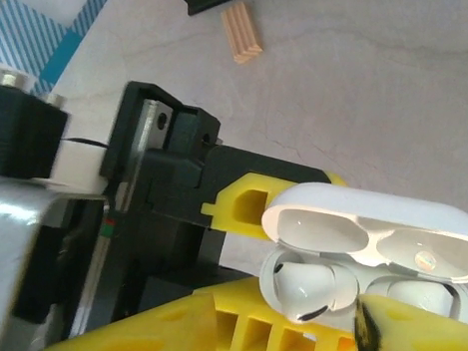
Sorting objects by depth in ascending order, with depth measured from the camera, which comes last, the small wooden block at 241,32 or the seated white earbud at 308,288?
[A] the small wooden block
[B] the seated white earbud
A
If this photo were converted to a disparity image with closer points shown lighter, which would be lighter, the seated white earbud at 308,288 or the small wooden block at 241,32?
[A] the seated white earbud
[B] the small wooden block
A
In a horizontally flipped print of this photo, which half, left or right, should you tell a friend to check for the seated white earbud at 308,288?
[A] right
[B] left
B
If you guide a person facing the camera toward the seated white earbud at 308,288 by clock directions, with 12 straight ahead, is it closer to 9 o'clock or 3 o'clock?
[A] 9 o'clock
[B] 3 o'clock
A
